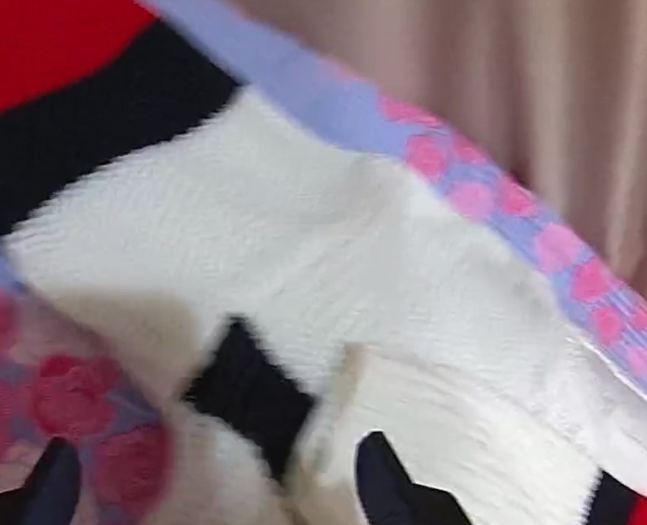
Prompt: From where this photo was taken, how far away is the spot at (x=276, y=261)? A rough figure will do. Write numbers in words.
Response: Twenty centimetres

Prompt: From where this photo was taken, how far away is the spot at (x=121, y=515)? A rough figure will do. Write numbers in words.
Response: Fourteen centimetres

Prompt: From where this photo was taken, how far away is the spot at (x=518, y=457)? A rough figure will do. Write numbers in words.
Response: Twenty-one centimetres

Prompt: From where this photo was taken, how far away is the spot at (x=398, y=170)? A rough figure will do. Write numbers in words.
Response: Twenty-six centimetres

